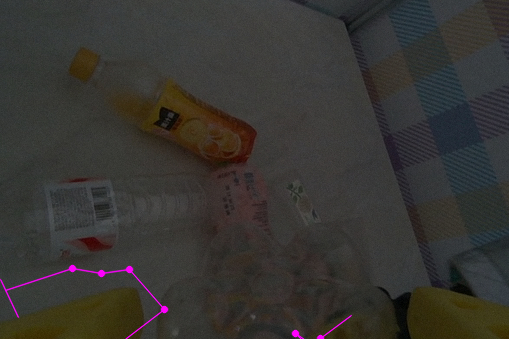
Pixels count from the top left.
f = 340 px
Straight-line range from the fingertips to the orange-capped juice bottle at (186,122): twelve inches.
